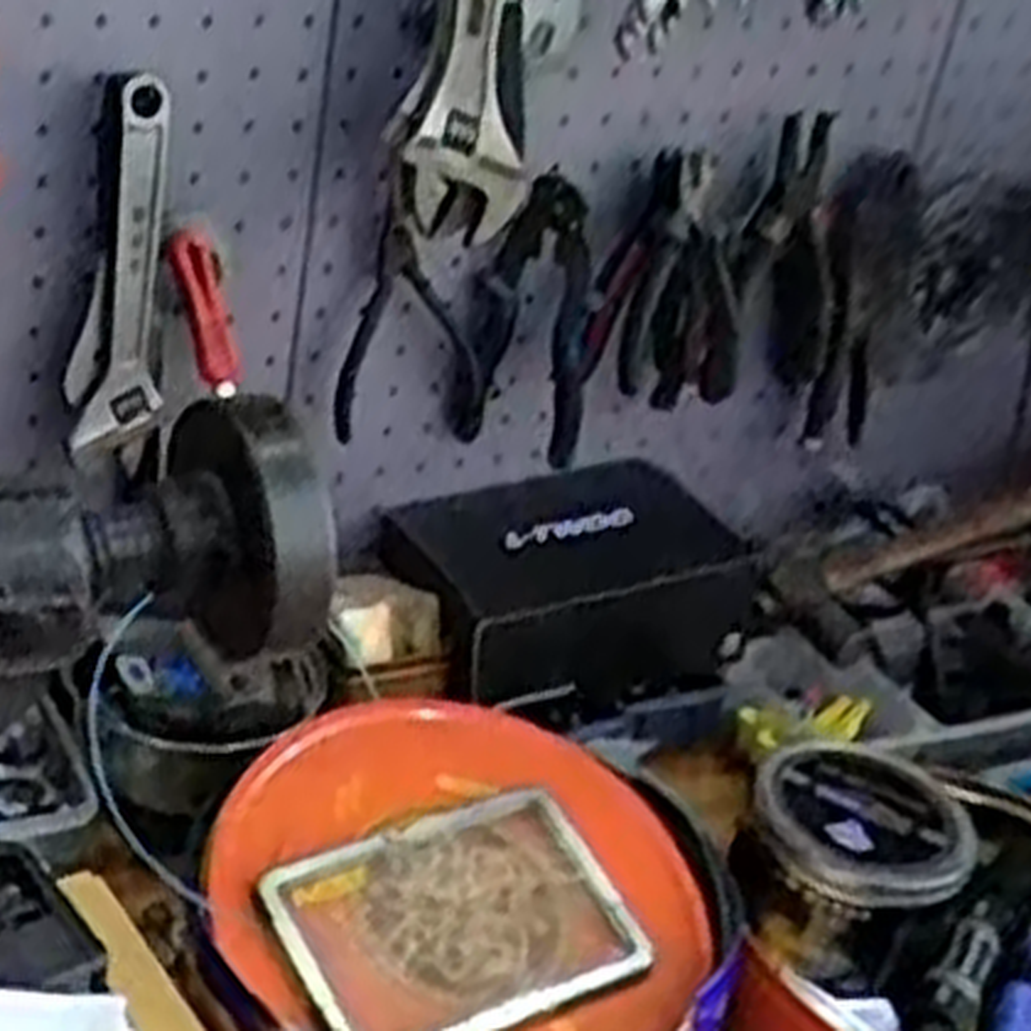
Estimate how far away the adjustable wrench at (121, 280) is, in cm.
92.0
